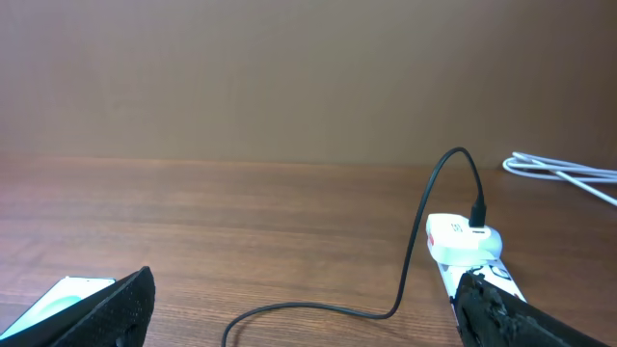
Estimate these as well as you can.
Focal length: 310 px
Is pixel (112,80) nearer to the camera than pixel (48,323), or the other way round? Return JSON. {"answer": "pixel (48,323)"}
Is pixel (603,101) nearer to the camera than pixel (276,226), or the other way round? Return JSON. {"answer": "pixel (276,226)"}
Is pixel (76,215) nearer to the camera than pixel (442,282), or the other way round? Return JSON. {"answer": "pixel (442,282)"}
